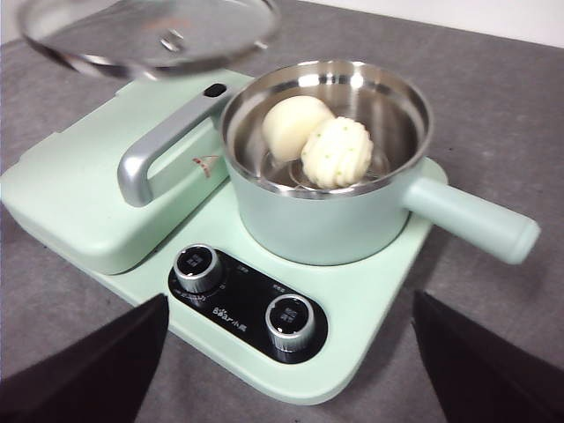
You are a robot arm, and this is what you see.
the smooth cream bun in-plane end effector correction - right by 0.00 m and up by 0.02 m
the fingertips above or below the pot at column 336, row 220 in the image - below
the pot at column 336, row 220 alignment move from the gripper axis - right by 0.03 m and down by 0.03 m
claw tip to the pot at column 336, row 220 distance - 0.15 m
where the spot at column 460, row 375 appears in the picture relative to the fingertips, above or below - below
